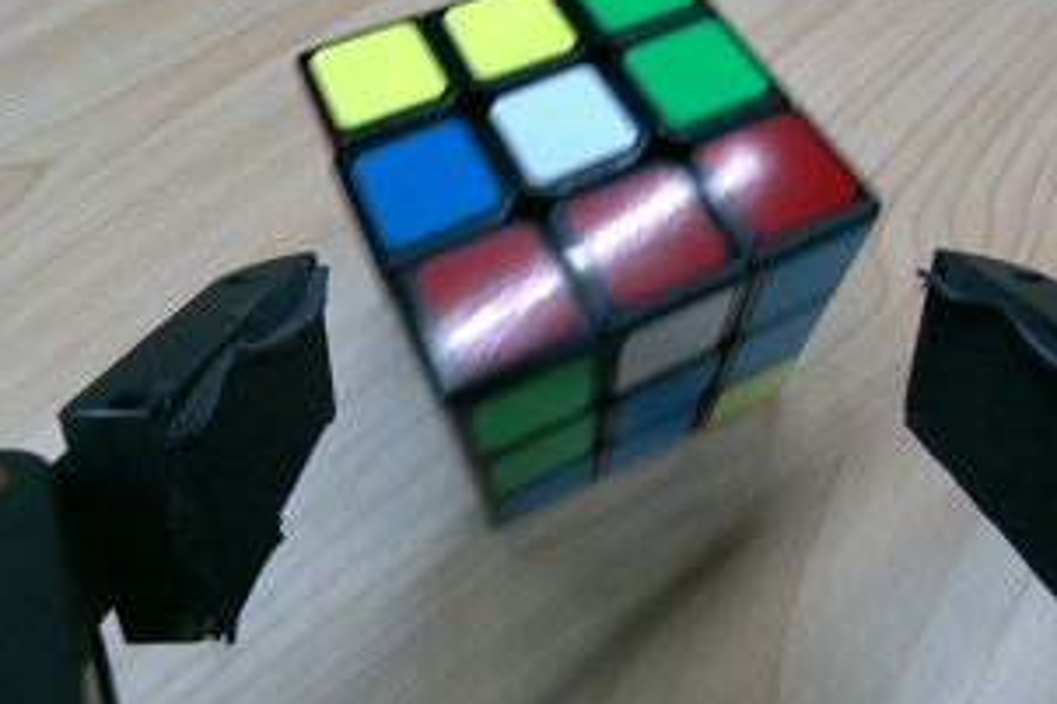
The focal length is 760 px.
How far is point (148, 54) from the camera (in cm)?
18.0
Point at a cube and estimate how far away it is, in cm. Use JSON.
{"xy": [614, 211], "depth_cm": 9.0}
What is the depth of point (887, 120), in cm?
16.9
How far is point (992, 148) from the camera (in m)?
0.165
